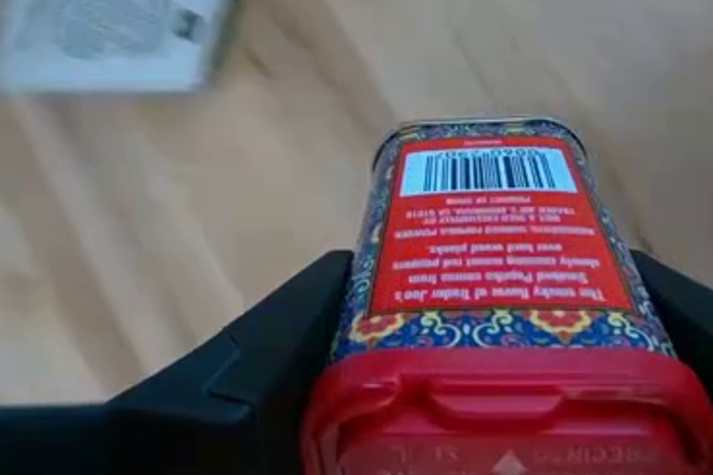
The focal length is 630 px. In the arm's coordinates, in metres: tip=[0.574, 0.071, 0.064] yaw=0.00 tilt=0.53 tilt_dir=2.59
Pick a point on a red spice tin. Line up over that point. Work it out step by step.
Red spice tin: pixel (495, 228)
Spot straight below the gripper: (579, 219)
Error right in the picture ≈ 0.010 m (as if seen from straight overhead; perspective puts the point's pixel left of the landing spot)
Error up in the picture ≈ 0.014 m
Picture right, in the arm's axes = (cos(yaw), sin(yaw)) = (cos(0.00), sin(0.00)) = (1.000, 0.000)
Picture up, in the arm's axes = (-sin(yaw), cos(yaw)) = (0.000, 1.000)
Move = error right × picture right + error up × picture up = 0.010 × (1.000, 0.000) + 0.014 × (0.000, 1.000) = (0.010, 0.014) m
Goal = tip + move = (0.574, 0.071) + (0.010, 0.014) = (0.584, 0.085) m
Length of the move = √(0.010² + 0.014²) = 0.017 m
Already lined up (within 0.02 m)? 0.017 < 0.02, so yes
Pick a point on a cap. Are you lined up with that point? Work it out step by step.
Cap: pixel (511, 419)
Spot straight below the gripper: (579, 219)
Error right in the picture ≈ 0.020 m (as if seen from straight overhead; perspective puts the point's pixel left of the landing spot)
Error up in the picture ≈ 0.000 m
Picture right, in the arm's axes = (cos(yaw), sin(yaw)) = (cos(0.00), sin(0.00)) = (1.000, 0.000)
Picture up, in the arm's axes = (-sin(yaw), cos(yaw)) = (0.000, 1.000)
Move = error right × picture right + error up × picture up = 0.020 × (1.000, 0.000) + 0.000 × (0.000, 1.000) = (0.020, 0.000) m
Goal = tip + move = (0.574, 0.071) + (0.020, 0.000) = (0.594, 0.071) m
Length of the move = √(0.020² + 0.000²) = 0.02000 m
Lined up (within 0.02 m)? 0.02000 ≥ 0.02, so no
